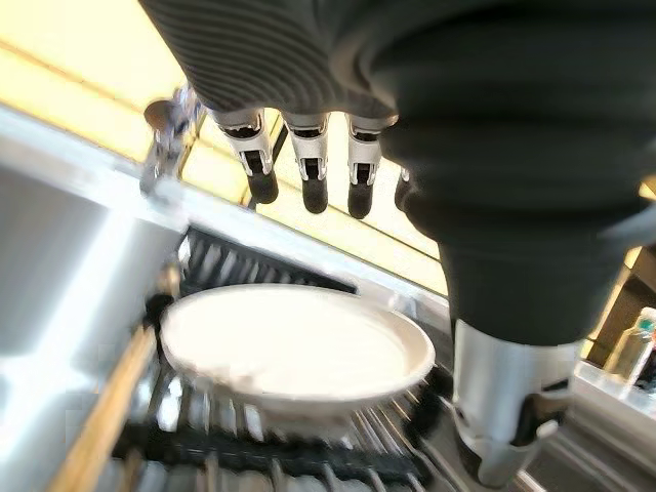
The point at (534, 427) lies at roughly 71 millimetres from the camera.
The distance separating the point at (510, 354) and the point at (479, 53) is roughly 54 millimetres.
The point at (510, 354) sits 66 millimetres from the camera.
